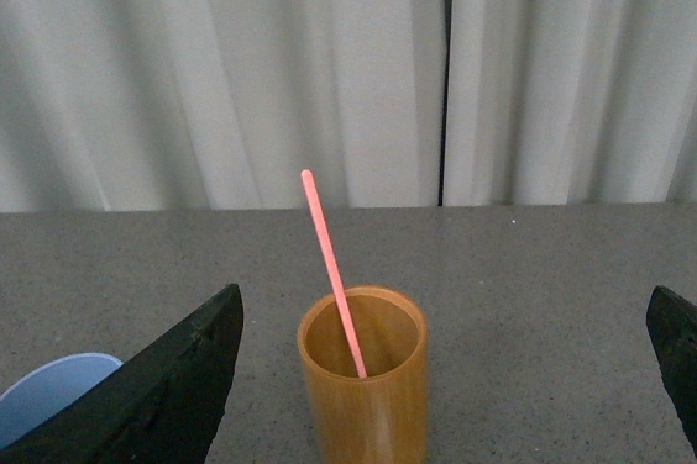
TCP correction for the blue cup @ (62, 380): 0.221 m left; 0.192 m down
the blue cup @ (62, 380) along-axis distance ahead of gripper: 0.131 m
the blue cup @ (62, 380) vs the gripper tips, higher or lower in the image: lower
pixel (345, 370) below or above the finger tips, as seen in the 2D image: below
